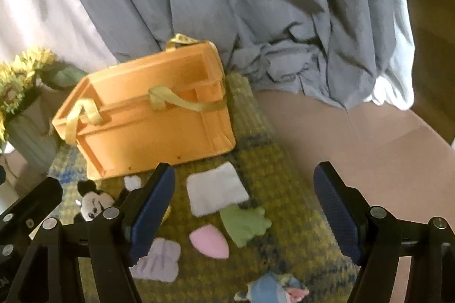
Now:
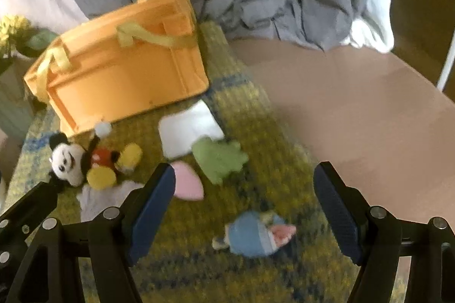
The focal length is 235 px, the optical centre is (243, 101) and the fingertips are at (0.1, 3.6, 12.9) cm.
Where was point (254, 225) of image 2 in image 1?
[273, 285]
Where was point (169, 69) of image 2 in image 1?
[198, 127]
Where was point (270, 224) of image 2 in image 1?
[287, 286]
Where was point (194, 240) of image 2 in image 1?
[218, 292]
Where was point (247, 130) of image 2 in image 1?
[270, 194]
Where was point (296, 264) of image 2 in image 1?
out of view
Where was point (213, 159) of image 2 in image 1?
[238, 223]
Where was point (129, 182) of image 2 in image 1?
[159, 240]
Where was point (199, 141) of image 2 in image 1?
[227, 206]
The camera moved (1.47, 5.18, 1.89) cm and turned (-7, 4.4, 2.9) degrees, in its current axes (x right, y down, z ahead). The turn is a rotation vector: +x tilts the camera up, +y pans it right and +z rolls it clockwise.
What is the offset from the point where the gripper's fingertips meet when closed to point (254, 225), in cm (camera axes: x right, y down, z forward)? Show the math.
In image 1: (273, 285)
Lens distortion: too large to triangulate
Depth by eye ~ 17.7 cm
Right of the camera ~ 0.9 cm
Down from the camera ~ 10.3 cm
From the fingertips = (right, down, depth) - fingertips = (0.9, 10.3, 17.7) - (0.1, 3.6, 12.9) = (0.8, 6.7, 4.8) cm
Would the fingertips close on that exact spot? no
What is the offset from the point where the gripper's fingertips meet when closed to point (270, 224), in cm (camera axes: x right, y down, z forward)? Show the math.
In image 1: (287, 286)
Lens distortion: too large to triangulate
Depth by eye ~ 17.9 cm
Right of the camera ~ 2.3 cm
Down from the camera ~ 10.4 cm
From the fingertips = (right, down, depth) - fingertips = (2.3, 10.4, 17.9) - (0.1, 3.6, 12.9) = (2.2, 6.8, 5.0) cm
Would the fingertips close on that exact spot? no
